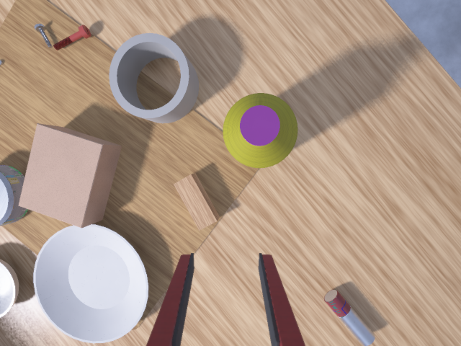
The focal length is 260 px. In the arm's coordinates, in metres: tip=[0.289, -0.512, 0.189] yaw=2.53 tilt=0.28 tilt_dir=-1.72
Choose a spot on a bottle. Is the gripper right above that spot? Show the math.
Bottle: at (260, 130)
Where the gripper would land: (249, 189)
Offset right in the picture ≈ 0.013 m
Offset up in the picture ≈ 0.063 m
Picture right, in the arm's axes = (cos(yaw), sin(yaw)) = (cos(2.53), sin(2.53)) = (-0.819, 0.574)
Picture up, in the arm's axes = (-sin(yaw), cos(yaw)) = (-0.574, -0.819)
Move = offset right × picture right + offset up × picture up = 0.013 × (-0.819, 0.574) + 0.063 × (-0.574, -0.819) = (-0.047, -0.044) m
New position = tip + move = (0.289, -0.512) + (-0.047, -0.044) = (0.242, -0.556) m
Length of the move = √((-0.047)² + (-0.044)²) = 0.064 m
Lined up (within 0.02 m)? 0.064 ≥ 0.02, so no
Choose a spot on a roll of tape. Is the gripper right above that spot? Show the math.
Roll of tape: at (132, 67)
Where the gripper would land: (249, 189)
Offset right in the picture ≈ -0.148 m
Offset up in the picture ≈ 0.153 m
Picture right, in the arm's axes = (cos(yaw), sin(yaw)) = (cos(2.53), sin(2.53)) = (-0.819, 0.574)
Picture up, in the arm's axes = (-sin(yaw), cos(yaw)) = (-0.574, -0.819)
Move = offset right × picture right + offset up × picture up = -0.148 × (-0.819, 0.574) + 0.153 × (-0.574, -0.819) = (0.033, -0.210) m
New position = tip + move = (0.289, -0.512) + (0.033, -0.210) = (0.322, -0.722) m
Length of the move = √(0.033² + (-0.210)²) = 0.213 m
Lined up (within 0.02 m)? 0.213 ≥ 0.02, so no
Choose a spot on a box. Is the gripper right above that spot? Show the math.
Box: at (69, 175)
Where the gripper would land: (249, 189)
Offset right in the picture ≈ -0.219 m
Offset up in the picture ≈ 0.018 m
Picture right, in the arm's axes = (cos(yaw), sin(yaw)) = (cos(2.53), sin(2.53)) = (-0.819, 0.574)
Picture up, in the arm's axes = (-sin(yaw), cos(yaw)) = (-0.574, -0.819)
Move = offset right × picture right + offset up × picture up = -0.219 × (-0.819, 0.574) + 0.018 × (-0.574, -0.819) = (0.169, -0.140) m
New position = tip + move = (0.289, -0.512) + (0.169, -0.140) = (0.458, -0.652) m
Length of the move = √(0.169² + (-0.140)²) = 0.219 m
Lined up (within 0.02 m)? 0.219 ≥ 0.02, so no
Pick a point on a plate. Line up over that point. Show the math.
Plate: at (91, 283)
Where the gripper would land: (249, 189)
Offset right in the picture ≈ -0.223 m
Offset up in the picture ≈ -0.140 m
Picture right, in the arm's axes = (cos(yaw), sin(yaw)) = (cos(2.53), sin(2.53)) = (-0.819, 0.574)
Picture up, in the arm's axes = (-sin(yaw), cos(yaw)) = (-0.574, -0.819)
Move = offset right × picture right + offset up × picture up = -0.223 × (-0.819, 0.574) + (-0.140) × (-0.574, -0.819) = (0.263, -0.013) m
New position = tip + move = (0.289, -0.512) + (0.263, -0.013) = (0.552, -0.525) m
Length of the move = √(0.263² + (-0.013)²) = 0.263 m
Lined up to begin with (within 0.02 m)? 0.263 ≥ 0.02, so no
